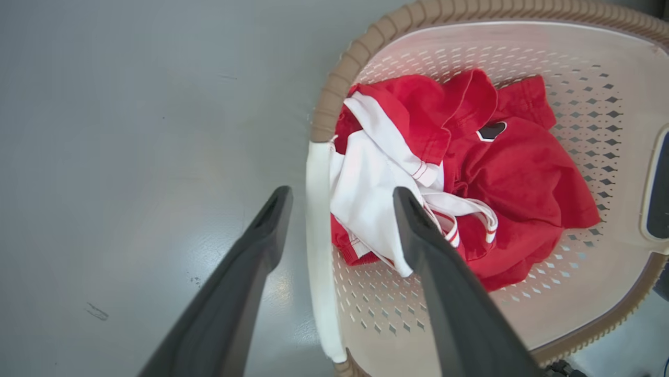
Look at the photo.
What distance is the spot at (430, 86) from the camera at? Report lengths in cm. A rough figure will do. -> 19
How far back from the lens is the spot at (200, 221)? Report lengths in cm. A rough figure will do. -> 24
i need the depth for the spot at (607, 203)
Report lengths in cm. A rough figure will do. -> 21
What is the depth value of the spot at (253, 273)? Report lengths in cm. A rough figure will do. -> 7
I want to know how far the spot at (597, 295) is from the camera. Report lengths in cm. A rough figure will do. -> 19
